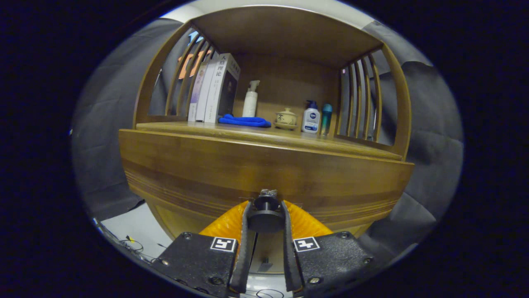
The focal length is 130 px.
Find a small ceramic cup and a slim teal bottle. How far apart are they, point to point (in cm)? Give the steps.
Small ceramic cup: at (287, 118), depth ≈ 42.6 cm
Slim teal bottle: at (327, 108), depth ≈ 46.2 cm
Offset across the image ≈ 18.5 cm
Depth offset = 46.2 − 42.6 = 3.6 cm
Straight-line distance = √(offset across the image² + depth offset²) = √(18.5² + 3.6²) = 18.8 cm
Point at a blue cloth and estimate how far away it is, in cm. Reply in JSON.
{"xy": [249, 121], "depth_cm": 36.7}
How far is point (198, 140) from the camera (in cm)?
15.0
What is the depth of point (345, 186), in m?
0.162
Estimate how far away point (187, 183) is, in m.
0.160
